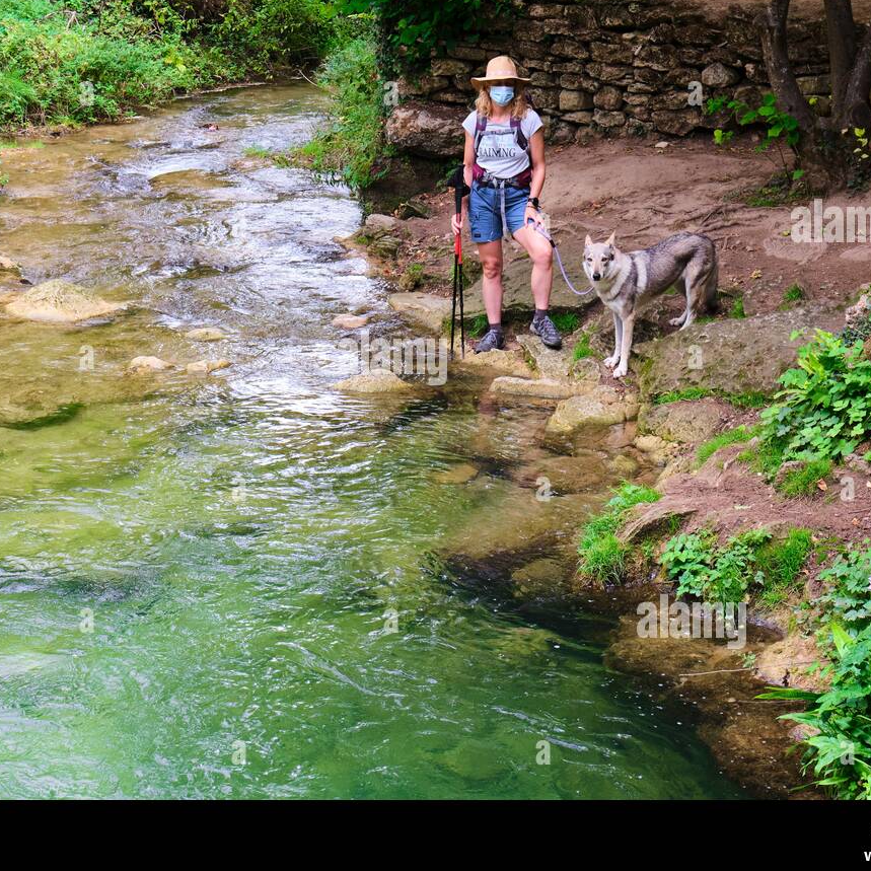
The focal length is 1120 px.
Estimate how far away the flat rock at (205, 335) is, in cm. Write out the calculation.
Opposite edges: (186, 333), (226, 335)
Real size ≈ 35.7 cm
Apparent size = √((226 - 186)² + (335 - 333)²) = 40 px
Distance = focal length × real size / apparent size = 1120 × 35.7 / 40 = 999.6 cm
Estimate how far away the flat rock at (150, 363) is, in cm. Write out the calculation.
Opposite edges: (127, 365), (173, 365)
Real size ≈ 37.9 cm
Apparent size = 173 - 127 = 46 px
Distance = focal length × real size / apparent size = 1120 × 37.9 / 46 = 922.8 cm
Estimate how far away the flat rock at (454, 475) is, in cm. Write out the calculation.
Opposite edges: (434, 478), (478, 471)
Real size ≈ 29.5 cm
Apparent size = √((478 - 434)² + (478 - 471)²) = 45 px
Distance = focal length × real size / apparent size = 1120 × 29.5 / 45 = 734.2 cm
